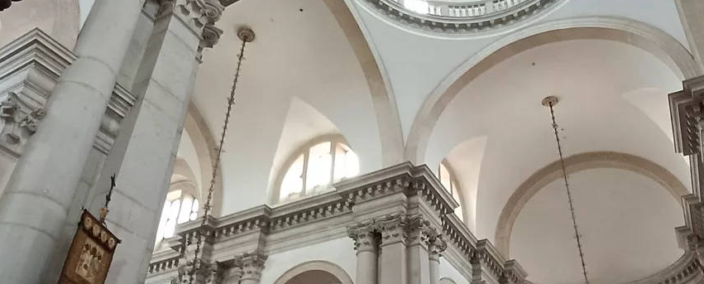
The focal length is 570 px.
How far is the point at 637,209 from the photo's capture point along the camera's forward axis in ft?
59.7

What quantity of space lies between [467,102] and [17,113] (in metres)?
11.2

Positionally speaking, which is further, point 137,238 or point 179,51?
point 179,51

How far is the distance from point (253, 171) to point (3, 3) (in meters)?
11.5

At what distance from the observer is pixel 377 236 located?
39.4 ft

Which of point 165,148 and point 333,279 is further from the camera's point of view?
point 333,279

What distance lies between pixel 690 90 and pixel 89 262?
9.54 meters

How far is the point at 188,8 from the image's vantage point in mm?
6408

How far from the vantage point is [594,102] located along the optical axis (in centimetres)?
1530

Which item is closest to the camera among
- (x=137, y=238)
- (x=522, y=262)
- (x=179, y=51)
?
(x=137, y=238)

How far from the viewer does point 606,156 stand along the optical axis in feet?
58.1

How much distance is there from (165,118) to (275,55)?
8.21 m

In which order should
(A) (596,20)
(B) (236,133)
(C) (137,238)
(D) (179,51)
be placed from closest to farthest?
(C) (137,238), (D) (179,51), (A) (596,20), (B) (236,133)

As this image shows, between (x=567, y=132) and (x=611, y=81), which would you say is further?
(x=567, y=132)

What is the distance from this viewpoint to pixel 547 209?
62.8ft

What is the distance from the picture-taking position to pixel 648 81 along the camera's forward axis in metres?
13.5

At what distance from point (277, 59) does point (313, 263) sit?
193 inches

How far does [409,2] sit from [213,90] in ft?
19.0

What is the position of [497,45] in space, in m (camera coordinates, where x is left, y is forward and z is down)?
(-3.63, 13.94, -2.41)

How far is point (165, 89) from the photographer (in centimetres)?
585

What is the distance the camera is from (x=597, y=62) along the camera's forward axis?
1380 centimetres

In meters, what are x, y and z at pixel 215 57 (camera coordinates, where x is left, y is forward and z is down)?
(3.22, 13.90, -2.00)

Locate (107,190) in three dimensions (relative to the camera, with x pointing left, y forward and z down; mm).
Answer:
(2086, 5054, 417)
